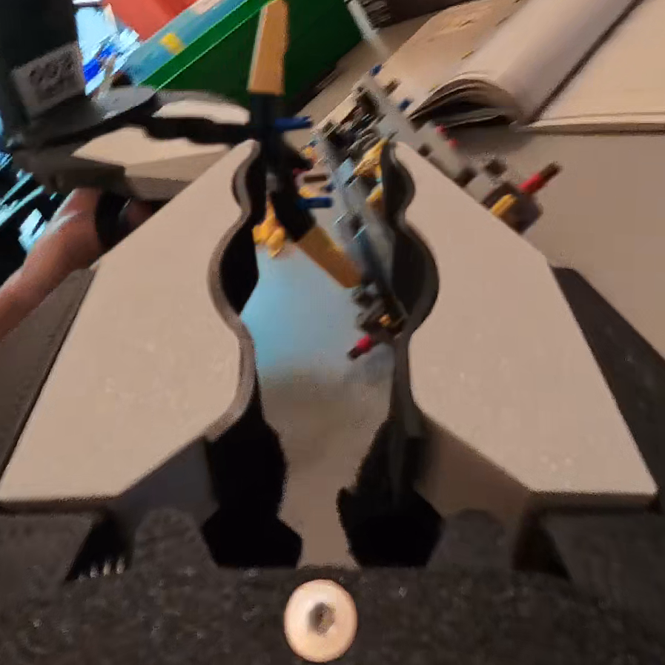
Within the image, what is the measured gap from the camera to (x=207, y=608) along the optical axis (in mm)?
56

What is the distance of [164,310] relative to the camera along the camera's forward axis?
0.287 feet

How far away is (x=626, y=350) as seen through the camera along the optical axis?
0.082 meters

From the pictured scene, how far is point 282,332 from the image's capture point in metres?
0.333

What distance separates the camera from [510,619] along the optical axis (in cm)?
5.6

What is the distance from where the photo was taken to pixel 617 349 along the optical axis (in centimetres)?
8.2

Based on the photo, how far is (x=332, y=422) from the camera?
0.863 feet

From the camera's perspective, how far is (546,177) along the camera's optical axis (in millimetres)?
219

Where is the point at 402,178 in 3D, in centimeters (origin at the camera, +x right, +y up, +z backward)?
(1.4, 3.2, -11.6)

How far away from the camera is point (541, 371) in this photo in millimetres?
79
